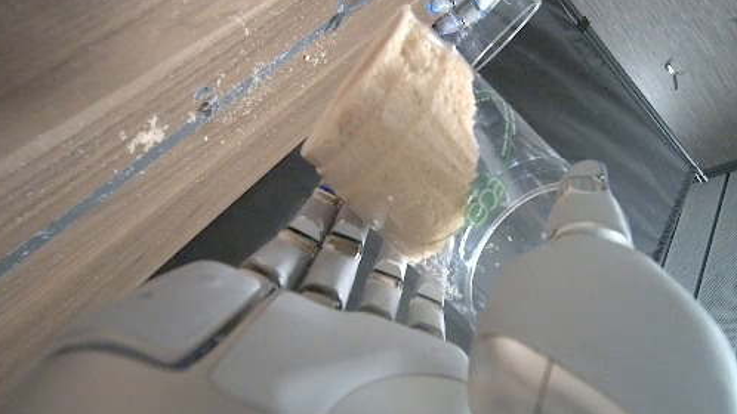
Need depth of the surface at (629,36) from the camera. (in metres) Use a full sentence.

The depth of the surface at (629,36) is 1.670 metres.

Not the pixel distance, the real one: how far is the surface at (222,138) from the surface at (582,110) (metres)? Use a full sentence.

As the crow flies, the surface at (222,138) to the surface at (582,110) is 0.922 metres.

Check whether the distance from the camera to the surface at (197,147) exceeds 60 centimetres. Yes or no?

no

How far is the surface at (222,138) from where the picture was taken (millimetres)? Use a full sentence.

From the viewpoint of this photo, the surface at (222,138) is 384 millimetres away.

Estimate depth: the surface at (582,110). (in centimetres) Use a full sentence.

The camera is separated from the surface at (582,110) by 87.4 centimetres.

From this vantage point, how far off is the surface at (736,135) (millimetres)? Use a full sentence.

The surface at (736,135) sits 1579 millimetres from the camera.

